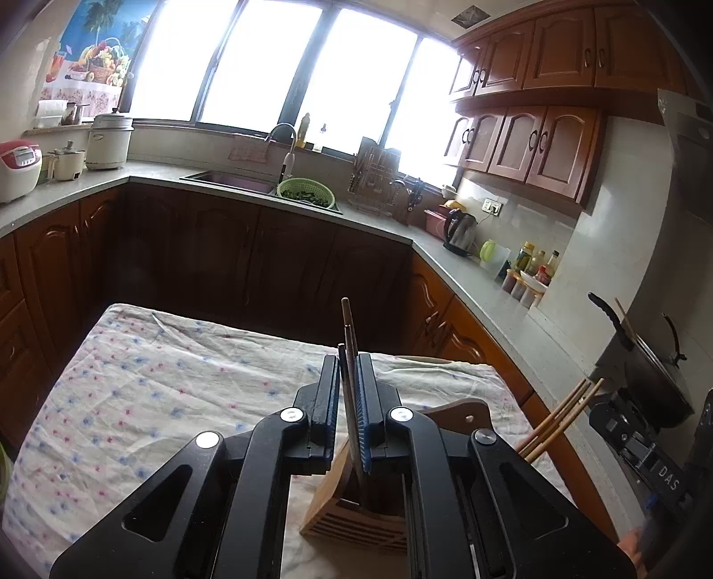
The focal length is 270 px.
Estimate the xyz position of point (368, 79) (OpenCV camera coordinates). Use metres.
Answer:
(0.176, -1.465, 1.478)

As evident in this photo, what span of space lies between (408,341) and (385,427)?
1.087 m

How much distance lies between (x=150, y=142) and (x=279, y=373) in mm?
1891

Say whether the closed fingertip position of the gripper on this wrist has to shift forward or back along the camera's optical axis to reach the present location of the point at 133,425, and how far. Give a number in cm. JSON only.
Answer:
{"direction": "forward", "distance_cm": 8.2}

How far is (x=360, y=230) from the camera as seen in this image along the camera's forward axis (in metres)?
1.209

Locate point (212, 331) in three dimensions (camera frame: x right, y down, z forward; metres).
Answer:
(-0.203, 0.061, 0.390)

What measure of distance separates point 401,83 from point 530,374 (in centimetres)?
192.8

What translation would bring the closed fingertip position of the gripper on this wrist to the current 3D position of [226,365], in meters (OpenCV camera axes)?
(-0.160, 0.066, 0.216)

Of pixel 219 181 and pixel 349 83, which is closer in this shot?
pixel 219 181

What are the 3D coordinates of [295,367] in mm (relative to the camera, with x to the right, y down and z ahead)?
(-69, 109, 387)

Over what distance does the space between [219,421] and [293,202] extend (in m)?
1.060

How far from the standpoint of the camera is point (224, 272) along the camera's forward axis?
4.065 feet

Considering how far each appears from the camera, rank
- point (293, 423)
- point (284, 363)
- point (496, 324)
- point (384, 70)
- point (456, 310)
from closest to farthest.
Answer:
point (293, 423), point (284, 363), point (496, 324), point (456, 310), point (384, 70)

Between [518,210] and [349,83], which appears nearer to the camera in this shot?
[518,210]

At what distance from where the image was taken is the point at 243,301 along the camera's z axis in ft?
4.339

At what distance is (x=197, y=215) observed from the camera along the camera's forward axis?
1.081m

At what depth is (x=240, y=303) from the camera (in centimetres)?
133.0

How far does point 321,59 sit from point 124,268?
1.799 metres

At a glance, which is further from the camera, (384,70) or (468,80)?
(384,70)

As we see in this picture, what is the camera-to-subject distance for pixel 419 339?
1041mm

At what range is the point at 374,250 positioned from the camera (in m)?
1.260

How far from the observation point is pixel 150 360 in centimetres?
29.8

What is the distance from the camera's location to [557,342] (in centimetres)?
70.5

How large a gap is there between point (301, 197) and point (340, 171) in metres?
0.360

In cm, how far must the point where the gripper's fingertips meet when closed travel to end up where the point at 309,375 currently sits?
27.0

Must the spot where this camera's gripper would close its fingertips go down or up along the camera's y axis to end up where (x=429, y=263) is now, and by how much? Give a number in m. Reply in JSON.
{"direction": "up", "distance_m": 0.150}

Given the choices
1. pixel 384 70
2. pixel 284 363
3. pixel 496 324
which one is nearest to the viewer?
pixel 284 363
